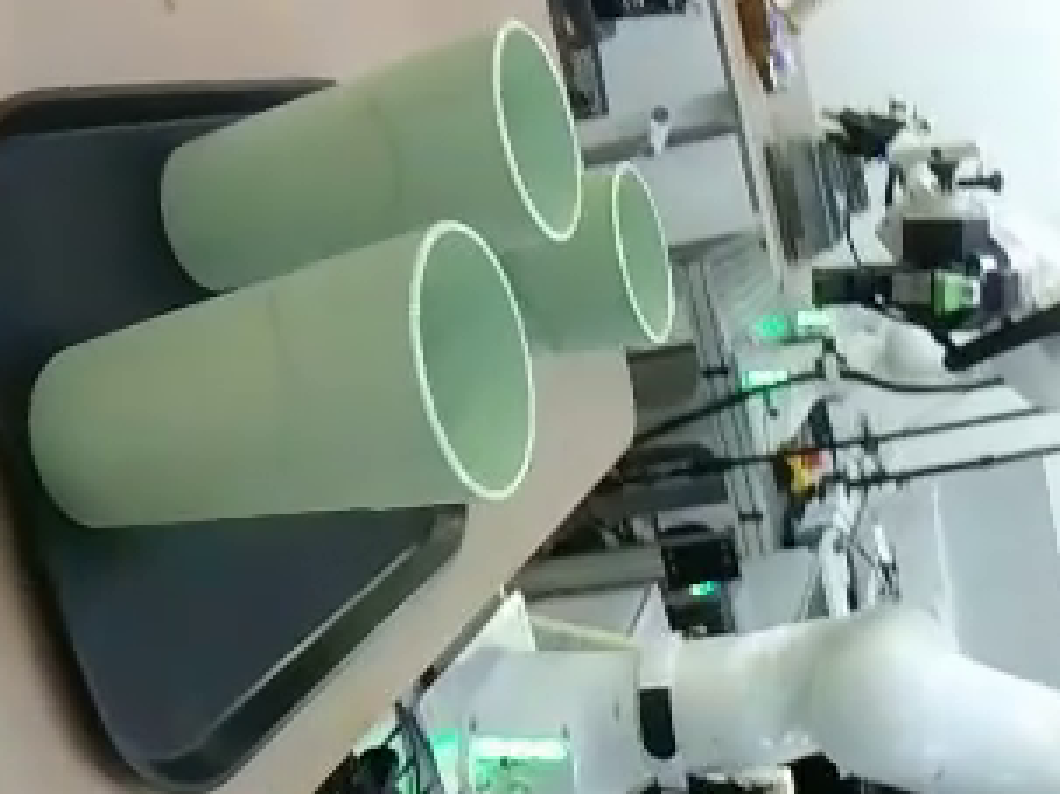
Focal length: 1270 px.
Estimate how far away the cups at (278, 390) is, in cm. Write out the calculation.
True span ≈ 7.2 cm
Opposite edges: (244, 286), (319, 512)
Span in the image = sqrt((319 - 244)^2 + (512 - 286)^2) = 238 px
Distance from the camera = focal length * true span / span in the image = 1270 * 7.2 / 238 = 38.4 cm
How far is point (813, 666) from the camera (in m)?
0.94
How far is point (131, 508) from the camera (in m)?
0.39
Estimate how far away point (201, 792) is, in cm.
42.7
